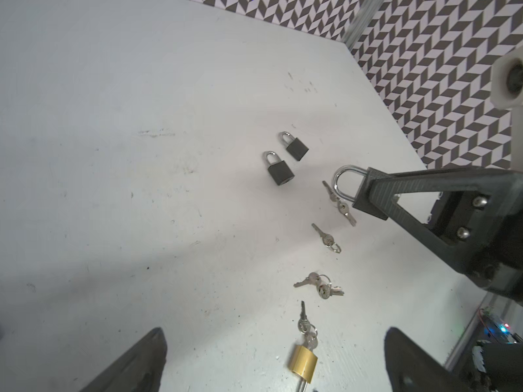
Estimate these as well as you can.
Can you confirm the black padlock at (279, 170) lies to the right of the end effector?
Yep
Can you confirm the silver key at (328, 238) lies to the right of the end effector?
Yep
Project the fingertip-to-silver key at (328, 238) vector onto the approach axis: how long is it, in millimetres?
206
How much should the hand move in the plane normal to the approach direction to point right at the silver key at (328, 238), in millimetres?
right by 85; down by 82
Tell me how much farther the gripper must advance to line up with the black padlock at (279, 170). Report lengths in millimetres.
254
